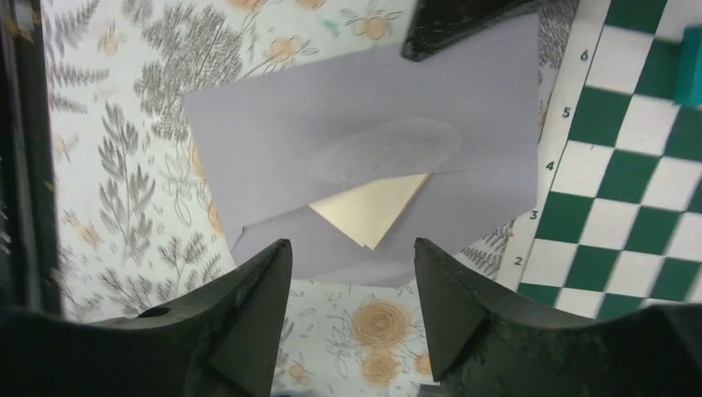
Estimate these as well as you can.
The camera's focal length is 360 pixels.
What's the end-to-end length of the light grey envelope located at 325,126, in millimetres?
227 millimetres
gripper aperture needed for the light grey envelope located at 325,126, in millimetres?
83 millimetres
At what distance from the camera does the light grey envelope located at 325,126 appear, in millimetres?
236 millimetres
